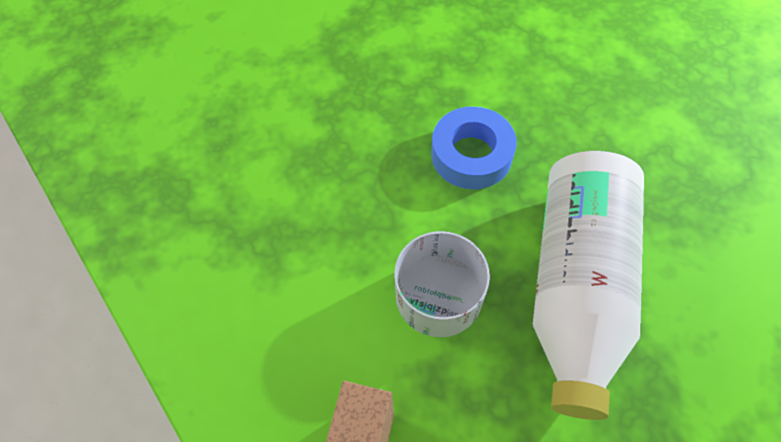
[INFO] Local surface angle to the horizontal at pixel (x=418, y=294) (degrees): 0 deg
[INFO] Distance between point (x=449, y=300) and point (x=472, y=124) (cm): 13 cm
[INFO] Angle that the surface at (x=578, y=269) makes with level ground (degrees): 24 deg
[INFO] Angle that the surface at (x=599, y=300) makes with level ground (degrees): 1 deg
